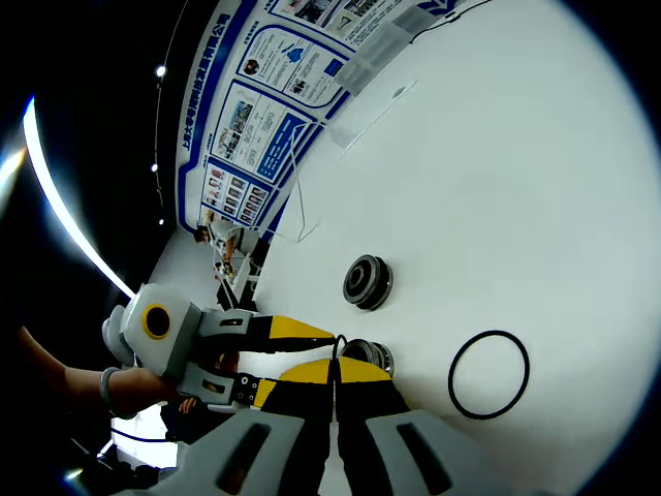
Estimate depth: the spot at 451,115. (in m) Answer in JSON. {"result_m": 0.173}
Identify the one closer to the camera: the spot at 457,223 or the spot at 436,150. Answer in JSON. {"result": "spot at 457,223"}
What's the distance to the spot at 316,303 from the camera position? (in m) Answer in JSON. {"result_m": 0.263}
I need to know which of the spot at 509,334 and the spot at 251,252 is farther from the camera. Answer in JSON. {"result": "spot at 251,252"}
distance from camera to the spot at 248,142? (in m) Answer in JSON. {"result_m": 2.231}
